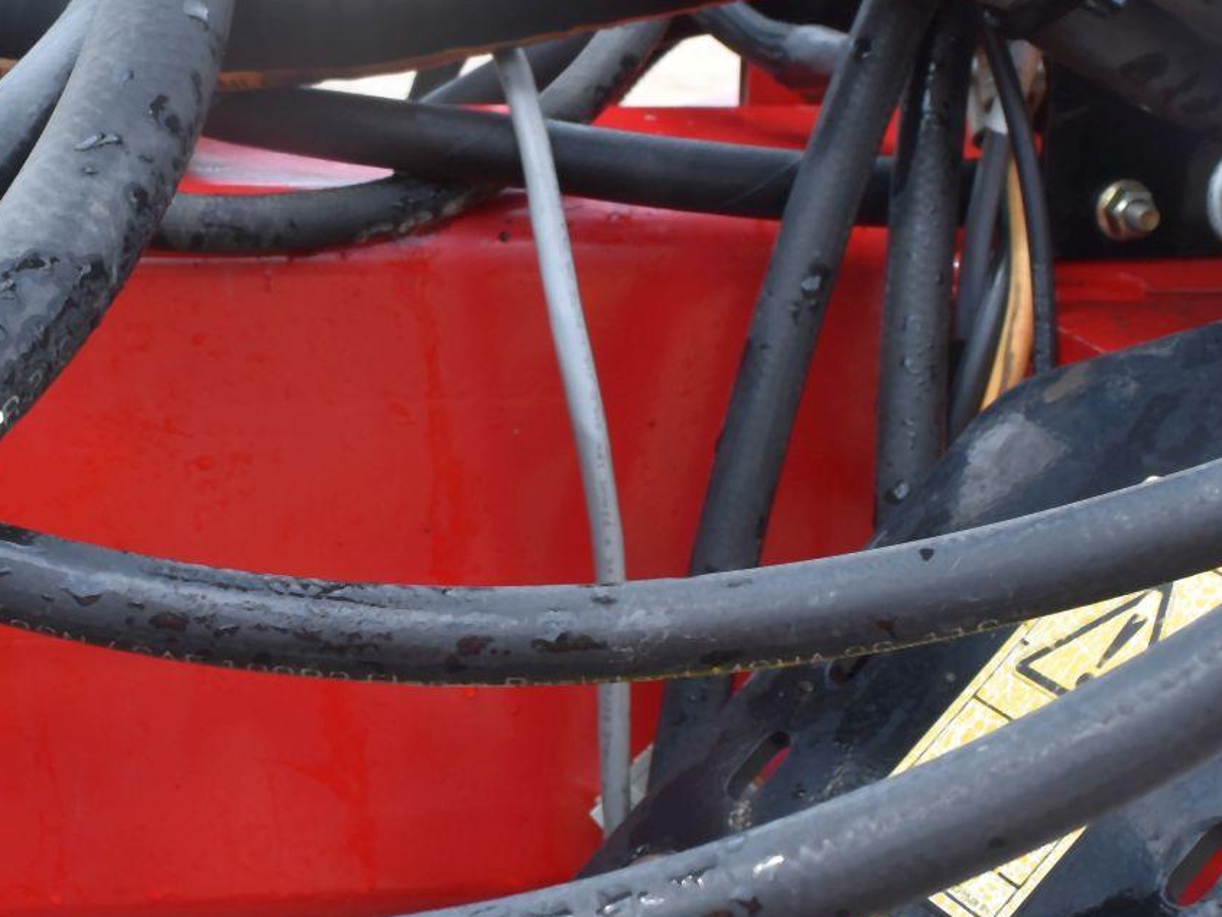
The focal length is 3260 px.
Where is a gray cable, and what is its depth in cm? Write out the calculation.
Position in the image: (578, 399)
Edge pixels: (523, 54), (620, 822)
Size in the image = sqrt((620 - 523)^2 + (822 - 54)^2) = 774 px
True size: about 23.0 cm
Depth = focal length * true size / size in the image = 3260 * 23.0 / 774 = 96.9 cm
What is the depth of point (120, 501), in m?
0.987
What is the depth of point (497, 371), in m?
1.008
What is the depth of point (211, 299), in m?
0.986
